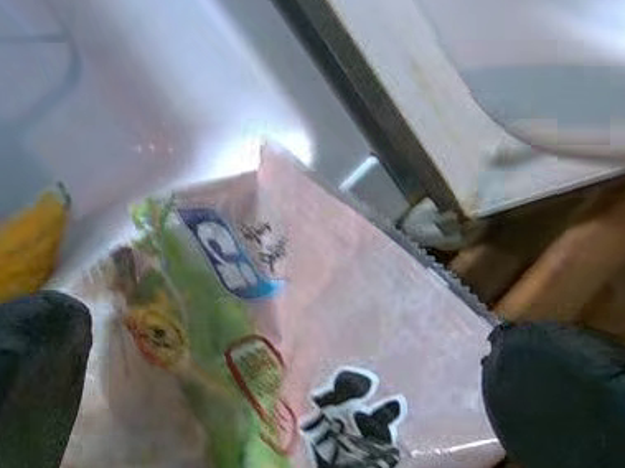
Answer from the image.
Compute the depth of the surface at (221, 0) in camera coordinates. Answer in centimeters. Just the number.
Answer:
18.7
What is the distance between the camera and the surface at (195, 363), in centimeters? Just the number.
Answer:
15.1
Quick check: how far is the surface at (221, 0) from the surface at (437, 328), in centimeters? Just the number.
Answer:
11.5
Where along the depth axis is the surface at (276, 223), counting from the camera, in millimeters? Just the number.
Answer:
183
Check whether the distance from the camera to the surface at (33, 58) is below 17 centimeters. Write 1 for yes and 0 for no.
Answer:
0
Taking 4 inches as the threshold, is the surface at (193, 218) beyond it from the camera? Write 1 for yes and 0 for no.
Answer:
1
